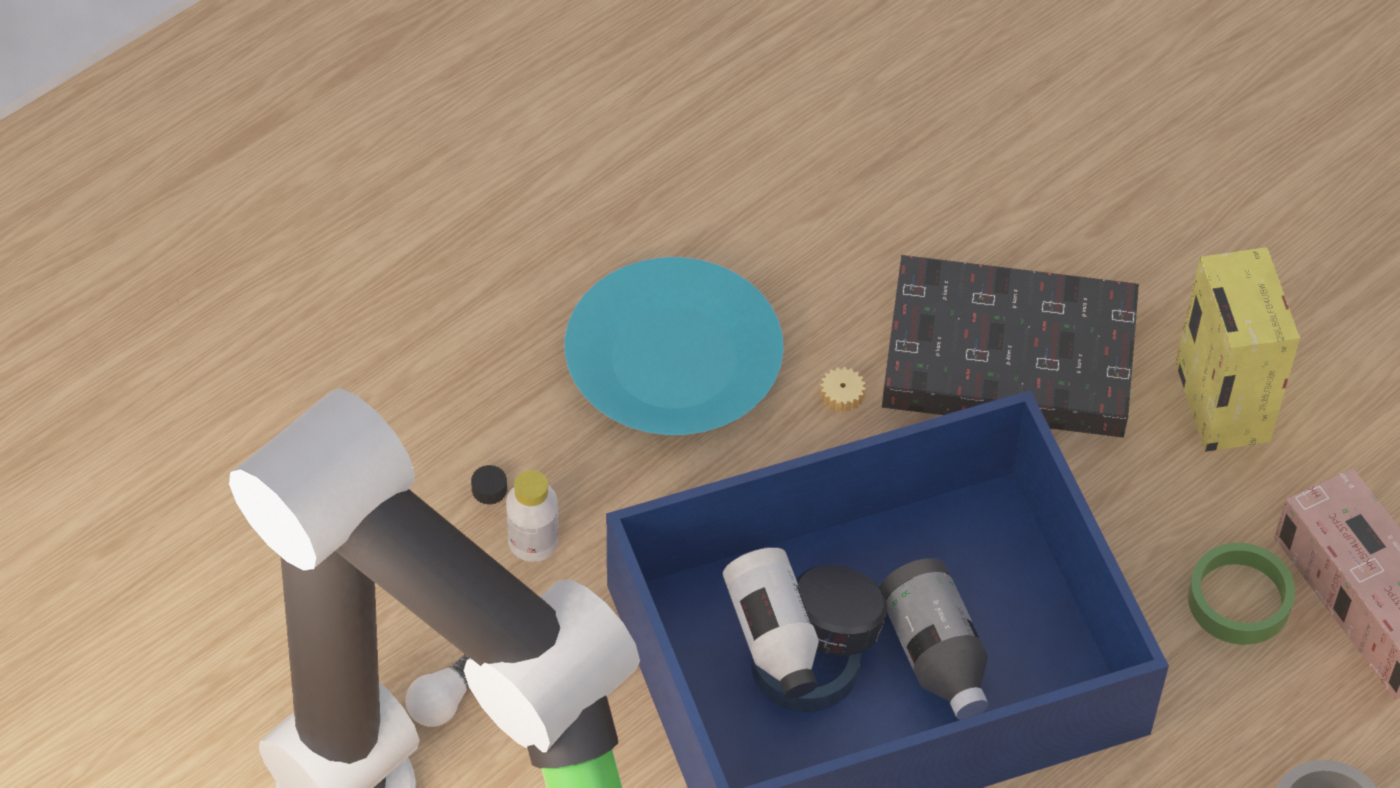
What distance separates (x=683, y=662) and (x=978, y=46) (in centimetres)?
78.0

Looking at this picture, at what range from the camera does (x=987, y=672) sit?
2.925 meters

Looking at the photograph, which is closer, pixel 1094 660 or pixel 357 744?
pixel 357 744

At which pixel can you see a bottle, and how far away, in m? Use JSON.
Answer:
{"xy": [774, 618], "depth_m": 2.826}

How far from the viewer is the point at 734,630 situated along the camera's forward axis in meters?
2.945

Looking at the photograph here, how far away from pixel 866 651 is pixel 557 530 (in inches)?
11.73

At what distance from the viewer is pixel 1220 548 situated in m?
2.978

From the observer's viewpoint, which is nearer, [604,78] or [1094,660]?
[1094,660]

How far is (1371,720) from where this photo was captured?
9.537 feet

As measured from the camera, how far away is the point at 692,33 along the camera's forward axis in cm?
334.7

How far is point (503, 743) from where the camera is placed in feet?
9.446

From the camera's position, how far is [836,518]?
3.000m

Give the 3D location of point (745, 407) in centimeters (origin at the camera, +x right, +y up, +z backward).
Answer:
(4.2, -1.2, -305.8)

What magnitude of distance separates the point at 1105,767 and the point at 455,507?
63.2 centimetres

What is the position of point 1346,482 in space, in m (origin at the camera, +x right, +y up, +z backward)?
(0.580, -0.079, -2.969)

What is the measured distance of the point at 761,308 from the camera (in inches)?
123.01

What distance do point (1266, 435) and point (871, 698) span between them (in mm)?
464
